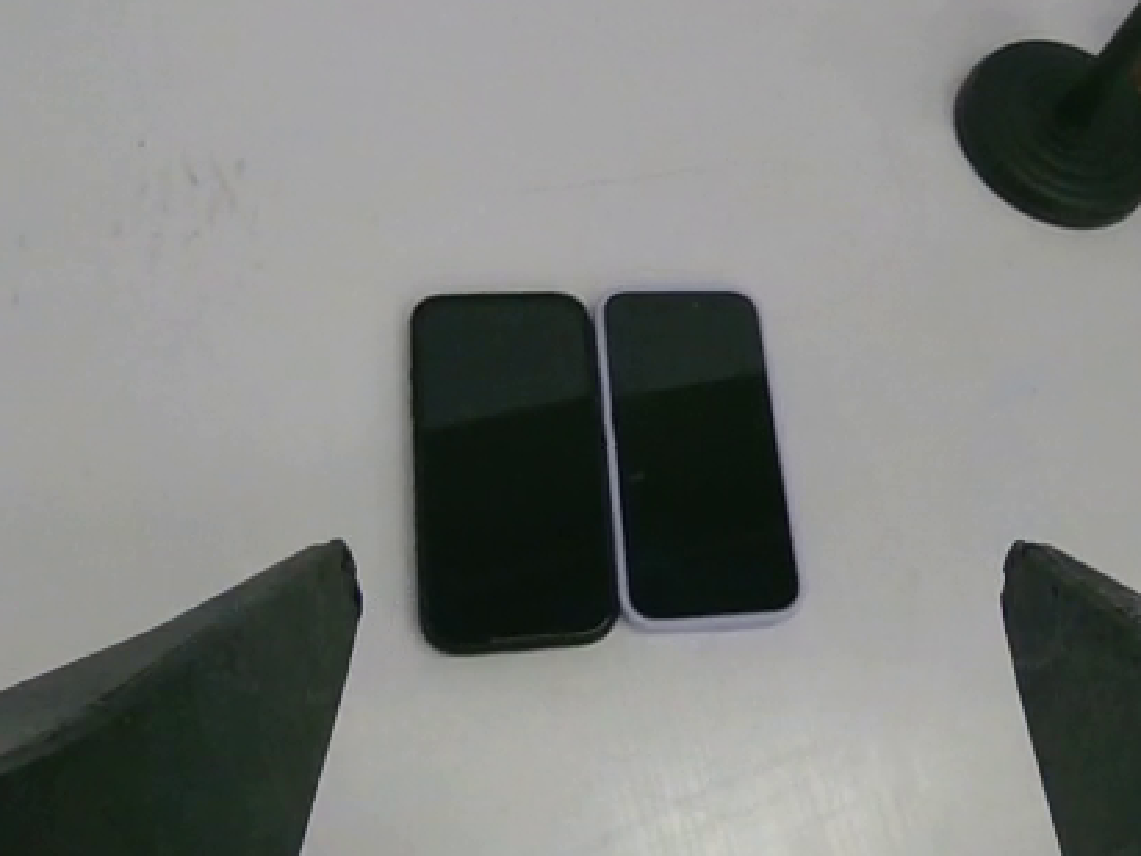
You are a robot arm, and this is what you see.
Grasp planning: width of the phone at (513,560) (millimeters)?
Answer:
74 millimetres
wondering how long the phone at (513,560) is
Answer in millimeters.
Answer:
150 millimetres
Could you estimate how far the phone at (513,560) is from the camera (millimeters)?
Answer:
417 millimetres
